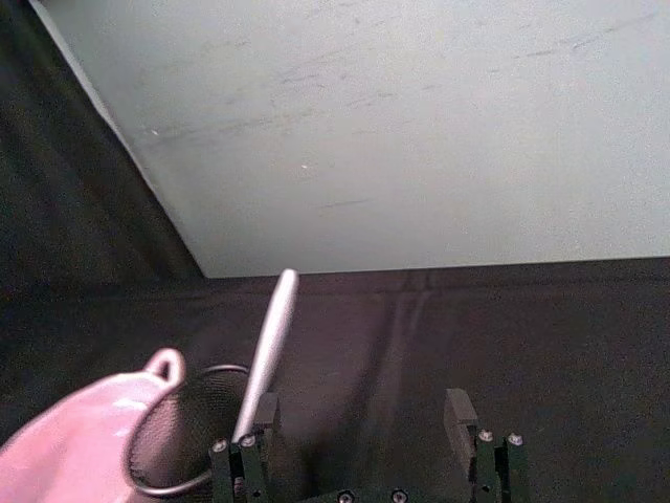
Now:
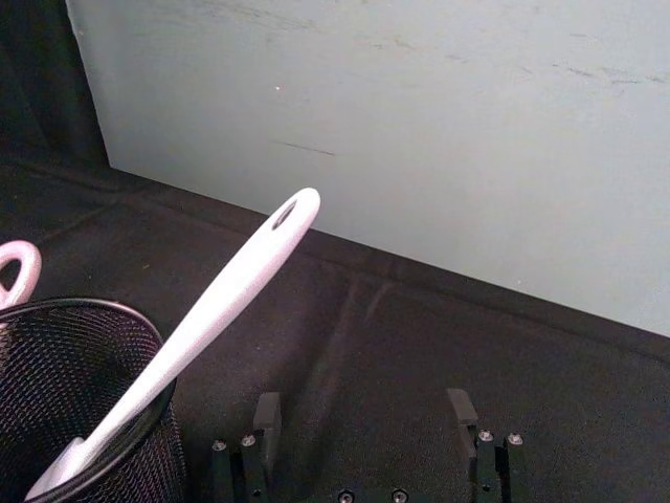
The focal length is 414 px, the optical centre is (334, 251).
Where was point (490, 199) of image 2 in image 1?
[516, 184]
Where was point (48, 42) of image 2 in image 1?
[137, 202]
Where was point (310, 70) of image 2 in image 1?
[324, 143]
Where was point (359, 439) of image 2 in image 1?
[425, 415]
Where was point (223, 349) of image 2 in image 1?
[315, 381]
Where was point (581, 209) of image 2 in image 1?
[604, 160]
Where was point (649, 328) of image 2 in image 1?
out of view
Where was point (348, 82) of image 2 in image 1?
[356, 140]
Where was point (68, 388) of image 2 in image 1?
[220, 427]
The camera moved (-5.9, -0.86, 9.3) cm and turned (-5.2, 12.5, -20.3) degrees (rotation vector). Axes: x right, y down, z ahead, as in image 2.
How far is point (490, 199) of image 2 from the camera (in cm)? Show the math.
Same point in image 1: (516, 184)
Lens distortion: small
Without the rotation = (516, 184) rotated by (5.2, -12.5, 20.3) degrees = (437, 200)
Disparity in x = 437 - 490 = -53 px
Pixels from centre = 437 - 334 = 103 px
Depth = (focal length * move right - pixels from centre * move ahead) / disparity = (414 * (-5.9) - 103 * 9.3) / (-53) = (-2442.6 - 957.9) / (-53) = -3400.5 / (-53) = 64.2 cm
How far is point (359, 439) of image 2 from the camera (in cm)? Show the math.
Same point in image 1: (425, 415)
Lens distortion: small
Without the rotation = (425, 415) rotated by (5.2, -12.5, 20.3) degrees = (280, 377)
Disparity in x = 280 - 359 = -79 px
Pixels from centre = 280 - 334 = -54 px
Depth = (focal length * move right - pixels from centre * move ahead) / disparity = (414 * (-5.9) - (-54) * 9.3) / (-79) = (-2442.6 - (-502.2)) / (-79) = -1940.4 / (-79) = 24.6 cm
